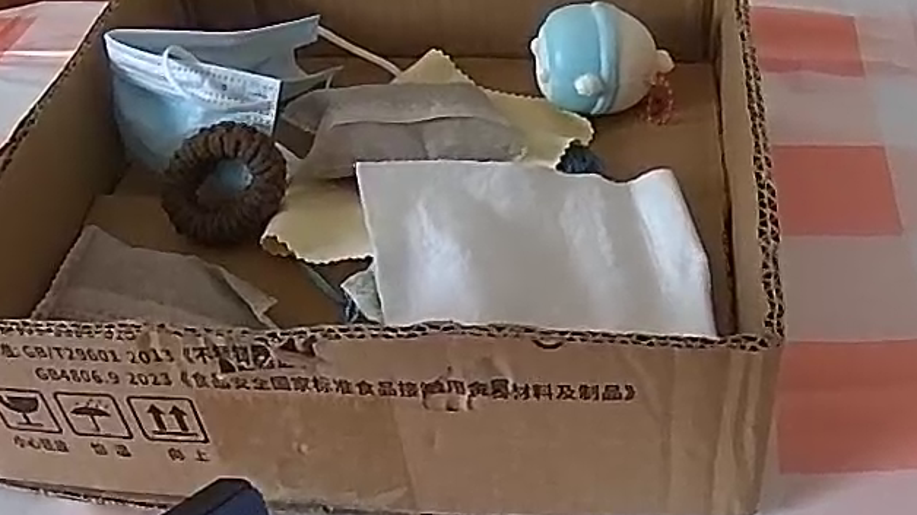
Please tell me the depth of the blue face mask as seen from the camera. 14.6 inches
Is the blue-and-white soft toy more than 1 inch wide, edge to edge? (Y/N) Y
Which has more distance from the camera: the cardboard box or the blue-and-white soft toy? the blue-and-white soft toy
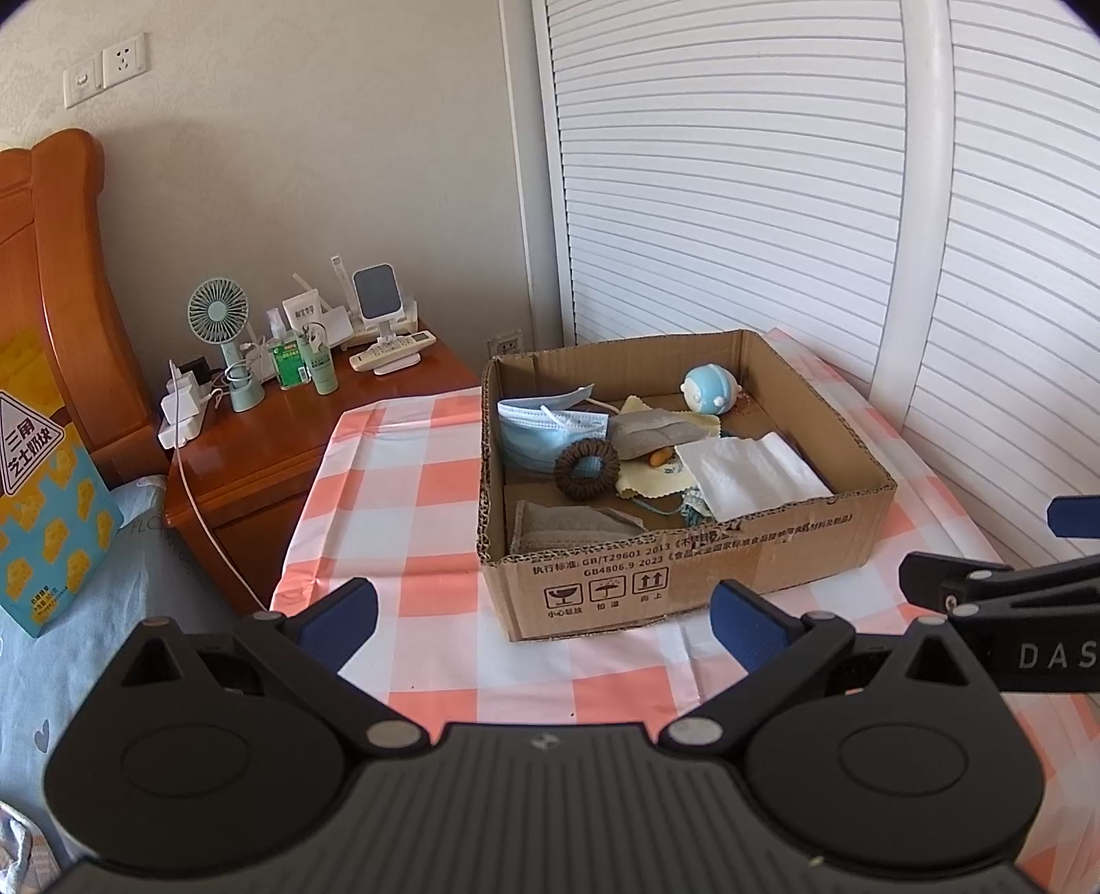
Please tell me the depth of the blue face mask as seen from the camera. 14.8 inches
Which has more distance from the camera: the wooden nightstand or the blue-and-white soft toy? the wooden nightstand
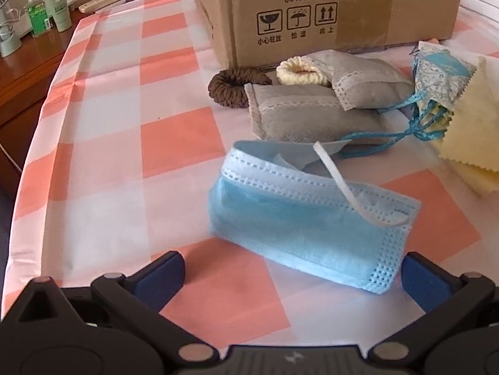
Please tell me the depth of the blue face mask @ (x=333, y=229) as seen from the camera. 5.3 inches
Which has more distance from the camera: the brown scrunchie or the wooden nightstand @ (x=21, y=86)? the wooden nightstand
